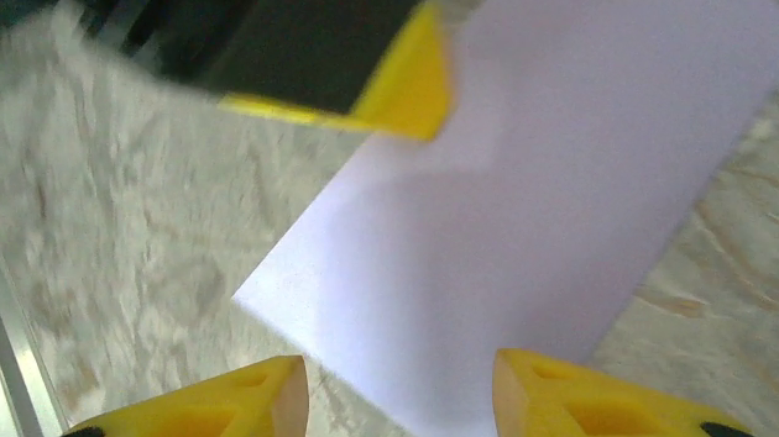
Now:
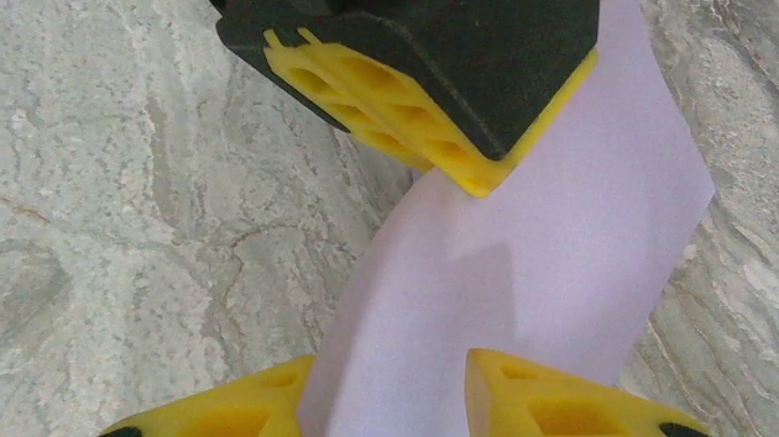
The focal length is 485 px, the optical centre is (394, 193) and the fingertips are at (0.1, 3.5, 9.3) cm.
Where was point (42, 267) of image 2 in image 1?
[210, 271]
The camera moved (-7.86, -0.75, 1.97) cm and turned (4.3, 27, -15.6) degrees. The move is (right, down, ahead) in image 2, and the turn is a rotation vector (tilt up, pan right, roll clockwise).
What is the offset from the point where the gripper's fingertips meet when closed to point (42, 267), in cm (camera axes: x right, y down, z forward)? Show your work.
In image 1: (210, 271)
Lens distortion: small
Without the rotation = (210, 271) rotated by (-4.3, -27, 15.6) degrees = (-174, 234)
Shift in x = -174 - 42 = -216 px
Pixels from centre = -174 - 394 = -568 px
Depth = (focal length * move right - pixels from centre * move ahead) / shift = (485 * (-7.86) - (-568) * 1.97) / (-216) = (-3812.1 - (-1118.96)) / (-216) = -2693.14 / (-216) = 12.5 cm
Right of the camera = (x - centre x) * depth / focal length = (42 - 394) * 12.5 / 485 = -9.1 cm
Down from the camera = (y - centre y) * depth / focal length = (267 - 193) * 12.5 / 485 = 1.9 cm
Offset = (right, down, depth) - fingertips = (-9.1, 1.9, 12.5) - (0.1, 3.5, 9.3) = (-9.2, -1.6, 3.2) cm
Would closing now pinch that exact spot? no
